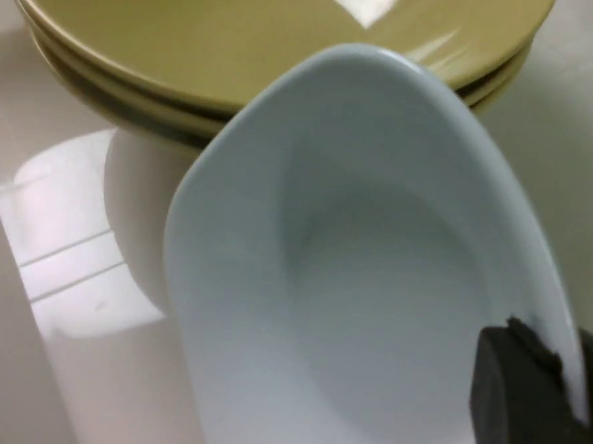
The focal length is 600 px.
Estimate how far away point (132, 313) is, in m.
0.28
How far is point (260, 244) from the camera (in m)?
0.19
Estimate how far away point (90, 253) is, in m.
0.30
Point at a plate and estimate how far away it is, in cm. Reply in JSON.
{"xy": [197, 31], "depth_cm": 30.4}
